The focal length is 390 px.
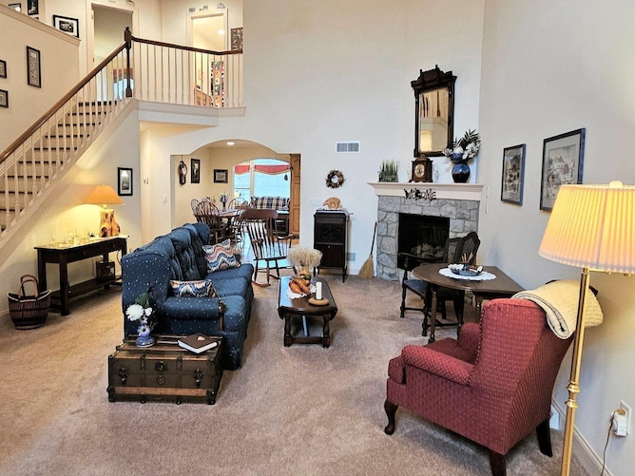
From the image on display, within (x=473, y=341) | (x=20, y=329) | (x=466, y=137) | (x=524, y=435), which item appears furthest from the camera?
(x=466, y=137)

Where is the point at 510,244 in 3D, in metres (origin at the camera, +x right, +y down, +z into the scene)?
(1.77, 0.04, 3.94)

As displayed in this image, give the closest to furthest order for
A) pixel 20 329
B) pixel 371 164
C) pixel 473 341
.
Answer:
1. pixel 473 341
2. pixel 20 329
3. pixel 371 164

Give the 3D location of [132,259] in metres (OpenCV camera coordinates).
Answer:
(-1.50, 0.17, 3.03)

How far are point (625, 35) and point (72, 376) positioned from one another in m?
4.21

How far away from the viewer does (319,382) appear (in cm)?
318

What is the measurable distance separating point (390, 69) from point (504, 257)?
364 centimetres

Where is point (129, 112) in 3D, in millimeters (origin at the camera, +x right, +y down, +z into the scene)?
(-2964, -1973, 5762)

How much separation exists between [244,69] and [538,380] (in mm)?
6348

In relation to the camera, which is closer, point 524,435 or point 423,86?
point 524,435

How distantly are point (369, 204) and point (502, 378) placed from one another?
4728 mm

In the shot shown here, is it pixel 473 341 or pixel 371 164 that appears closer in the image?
pixel 473 341

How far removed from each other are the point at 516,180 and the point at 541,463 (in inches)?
91.0

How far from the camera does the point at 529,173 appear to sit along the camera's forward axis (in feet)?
11.5

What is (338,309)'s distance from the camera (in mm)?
4966

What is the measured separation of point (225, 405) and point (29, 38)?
5.64 meters

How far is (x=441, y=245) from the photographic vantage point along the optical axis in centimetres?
592

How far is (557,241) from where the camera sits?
1.70 metres

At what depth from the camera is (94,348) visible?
11.6 feet

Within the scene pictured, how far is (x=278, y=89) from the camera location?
6.70m

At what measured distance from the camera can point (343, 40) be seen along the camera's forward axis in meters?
6.34

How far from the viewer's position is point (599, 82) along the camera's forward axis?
7.85 ft

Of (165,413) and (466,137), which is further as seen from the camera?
(466,137)
